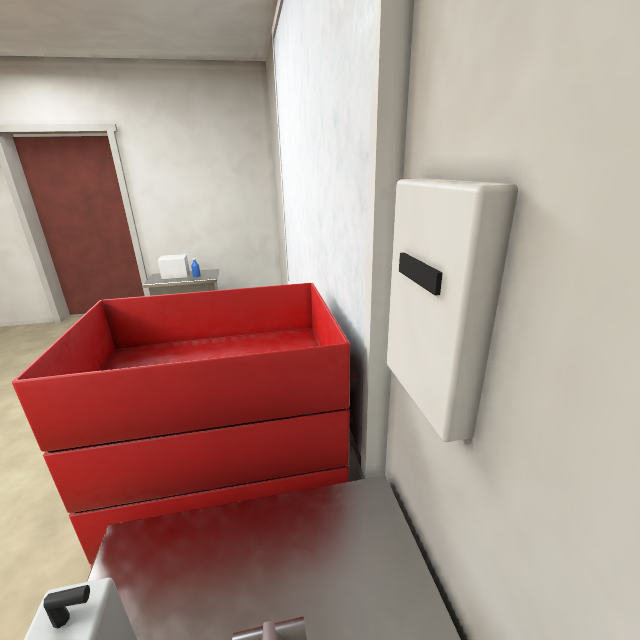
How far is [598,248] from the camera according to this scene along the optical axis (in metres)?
0.393

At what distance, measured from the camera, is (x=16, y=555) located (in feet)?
6.168

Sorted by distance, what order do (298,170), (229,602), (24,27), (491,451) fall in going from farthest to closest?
(24,27) → (298,170) → (229,602) → (491,451)

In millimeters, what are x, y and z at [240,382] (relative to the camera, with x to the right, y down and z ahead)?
(-218, 171, 987)

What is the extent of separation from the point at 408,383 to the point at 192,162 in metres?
4.514

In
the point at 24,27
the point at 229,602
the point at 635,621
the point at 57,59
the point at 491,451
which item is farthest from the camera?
the point at 57,59

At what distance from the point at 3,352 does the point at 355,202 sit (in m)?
4.748

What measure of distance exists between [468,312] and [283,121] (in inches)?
98.14

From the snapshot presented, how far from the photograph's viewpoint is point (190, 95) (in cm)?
414.3

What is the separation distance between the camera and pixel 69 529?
200.9cm

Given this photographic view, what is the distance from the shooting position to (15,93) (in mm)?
3840

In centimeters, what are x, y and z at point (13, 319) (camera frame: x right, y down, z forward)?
(-400.1, -0.7, 470.1)

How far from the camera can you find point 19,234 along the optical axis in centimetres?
434.6

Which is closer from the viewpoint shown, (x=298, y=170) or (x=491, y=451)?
(x=491, y=451)

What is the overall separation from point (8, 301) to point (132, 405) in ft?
16.650

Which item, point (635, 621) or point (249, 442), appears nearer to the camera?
point (635, 621)

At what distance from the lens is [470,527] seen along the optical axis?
0.714m

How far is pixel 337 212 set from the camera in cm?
127.8

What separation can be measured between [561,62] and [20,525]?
2.945 m

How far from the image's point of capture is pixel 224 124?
4.317 metres

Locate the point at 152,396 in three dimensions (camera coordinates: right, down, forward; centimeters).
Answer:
(-44.3, 20.2, 95.3)

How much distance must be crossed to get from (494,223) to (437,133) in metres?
0.284
